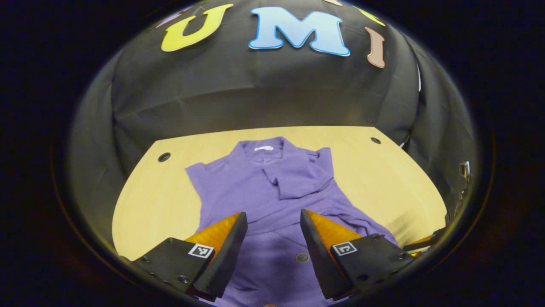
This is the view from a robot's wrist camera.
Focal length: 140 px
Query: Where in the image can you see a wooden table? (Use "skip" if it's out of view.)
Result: x=383, y=179
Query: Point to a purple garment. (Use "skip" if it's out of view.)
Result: x=272, y=192
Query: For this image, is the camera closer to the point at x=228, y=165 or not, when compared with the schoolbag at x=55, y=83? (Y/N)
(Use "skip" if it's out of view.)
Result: skip
